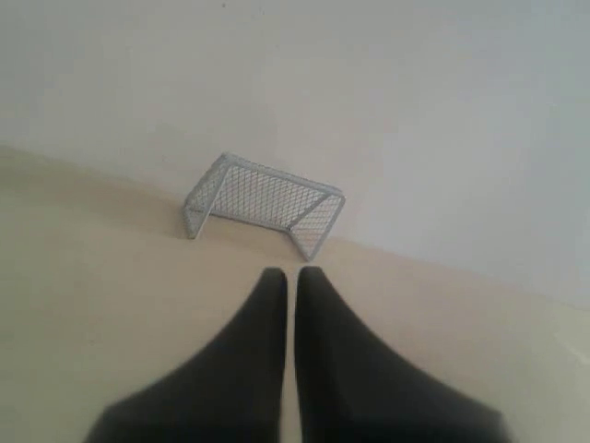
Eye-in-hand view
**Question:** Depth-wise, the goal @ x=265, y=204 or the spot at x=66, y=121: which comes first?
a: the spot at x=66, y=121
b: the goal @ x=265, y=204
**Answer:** a: the spot at x=66, y=121

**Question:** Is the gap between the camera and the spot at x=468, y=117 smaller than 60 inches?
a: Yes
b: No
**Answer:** a: Yes

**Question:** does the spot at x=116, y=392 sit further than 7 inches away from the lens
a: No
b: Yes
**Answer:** b: Yes

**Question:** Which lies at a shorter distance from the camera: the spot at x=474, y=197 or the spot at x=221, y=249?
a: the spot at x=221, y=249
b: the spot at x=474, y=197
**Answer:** a: the spot at x=221, y=249

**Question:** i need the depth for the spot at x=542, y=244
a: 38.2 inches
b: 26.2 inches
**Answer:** a: 38.2 inches

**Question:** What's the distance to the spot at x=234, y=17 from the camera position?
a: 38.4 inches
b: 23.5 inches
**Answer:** b: 23.5 inches

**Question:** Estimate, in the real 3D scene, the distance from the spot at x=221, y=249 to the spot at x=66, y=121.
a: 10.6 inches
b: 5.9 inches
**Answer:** a: 10.6 inches

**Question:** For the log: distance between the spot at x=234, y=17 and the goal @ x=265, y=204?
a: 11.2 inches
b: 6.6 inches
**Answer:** a: 11.2 inches

